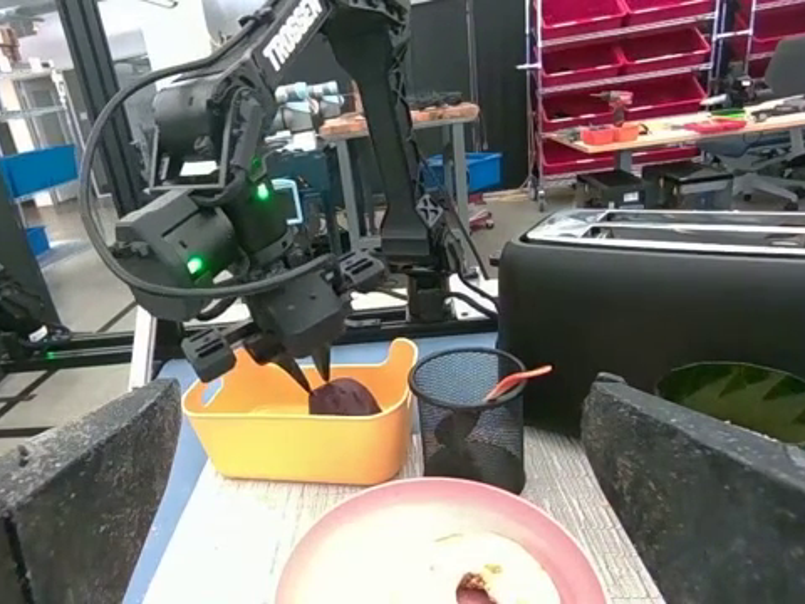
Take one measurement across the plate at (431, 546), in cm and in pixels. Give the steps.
Physical size ≈ 17.7 cm
Opposite edges: (299, 540), (574, 540)
Size in pixels = 574 - 299 = 275 px
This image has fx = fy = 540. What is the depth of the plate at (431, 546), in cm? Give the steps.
Distance = focal length * physical size / size in pixels = 540 * 17.7 / 275 = 34.8 cm
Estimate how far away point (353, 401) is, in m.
0.477
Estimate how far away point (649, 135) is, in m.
2.561
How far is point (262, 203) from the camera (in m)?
0.395
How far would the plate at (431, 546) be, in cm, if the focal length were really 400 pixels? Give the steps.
Distance = focal length * physical size / size in pixels = 400 * 17.7 / 275 = 25.7 cm
